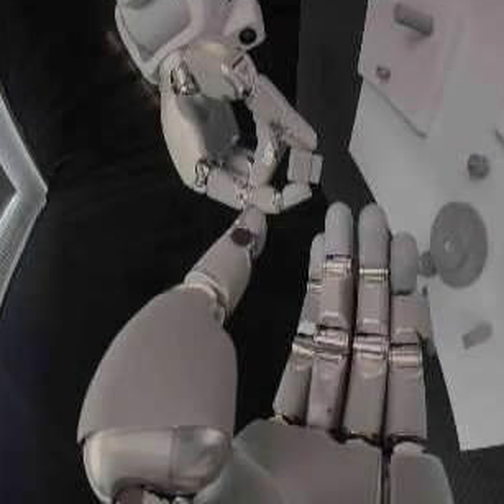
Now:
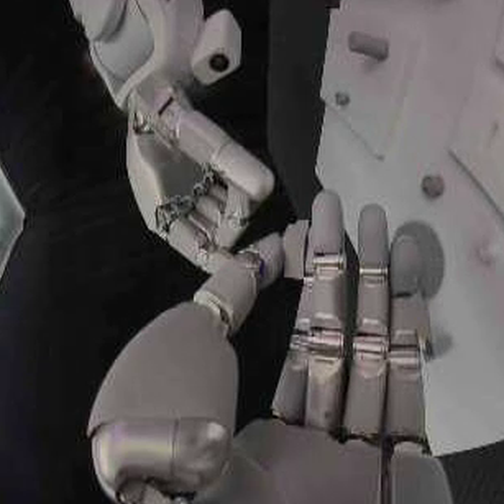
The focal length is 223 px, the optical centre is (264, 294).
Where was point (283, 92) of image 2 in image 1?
[315, 68]
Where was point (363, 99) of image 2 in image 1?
[405, 75]
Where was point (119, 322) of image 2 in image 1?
[141, 295]
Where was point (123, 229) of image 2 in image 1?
[148, 203]
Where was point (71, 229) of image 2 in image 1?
[95, 202]
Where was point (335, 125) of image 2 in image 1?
[375, 100]
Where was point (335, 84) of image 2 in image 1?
[376, 58]
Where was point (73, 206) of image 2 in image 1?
[97, 180]
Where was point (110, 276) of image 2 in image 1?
[134, 249]
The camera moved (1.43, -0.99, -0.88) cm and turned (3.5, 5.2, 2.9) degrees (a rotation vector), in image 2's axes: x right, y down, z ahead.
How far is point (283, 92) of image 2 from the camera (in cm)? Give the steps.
Same point in image 1: (315, 68)
Lens distortion: too large to triangulate
Depth by eye ≈ 42.2 cm
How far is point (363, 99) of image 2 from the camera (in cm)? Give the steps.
Same point in image 1: (405, 75)
Lens distortion: too large to triangulate
Depth by eye ≈ 18.2 cm
